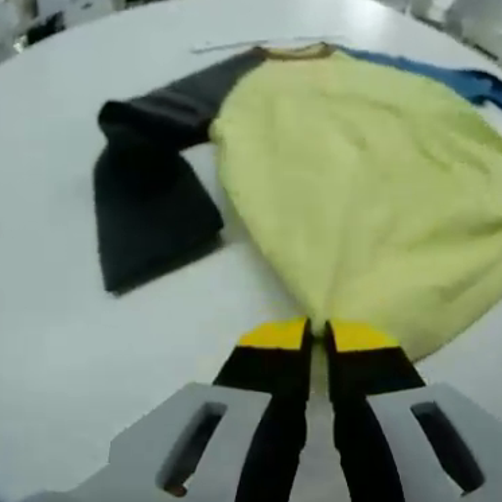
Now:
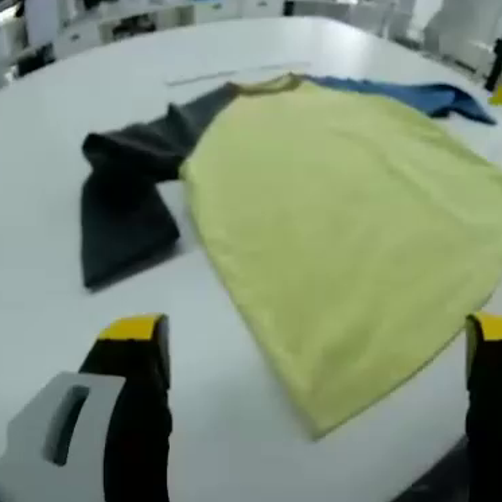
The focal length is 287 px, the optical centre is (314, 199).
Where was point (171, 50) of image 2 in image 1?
[192, 16]
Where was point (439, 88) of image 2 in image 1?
[478, 74]
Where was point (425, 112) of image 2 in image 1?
[464, 97]
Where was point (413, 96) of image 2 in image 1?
[453, 79]
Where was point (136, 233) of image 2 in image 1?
[164, 222]
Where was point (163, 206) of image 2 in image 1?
[201, 187]
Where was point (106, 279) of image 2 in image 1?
[131, 280]
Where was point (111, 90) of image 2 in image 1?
[127, 57]
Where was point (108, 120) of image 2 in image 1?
[125, 88]
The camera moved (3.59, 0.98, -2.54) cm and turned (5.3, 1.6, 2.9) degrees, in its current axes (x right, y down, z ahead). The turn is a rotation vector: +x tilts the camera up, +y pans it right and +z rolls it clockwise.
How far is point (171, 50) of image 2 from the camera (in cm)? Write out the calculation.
In image 1: (192, 16)
Lens distortion: too large to triangulate
Depth by eye ≈ 57.8 cm
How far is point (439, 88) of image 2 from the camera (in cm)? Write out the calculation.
In image 1: (478, 74)
Lens distortion: too large to triangulate
Depth by eye ≈ 51.4 cm
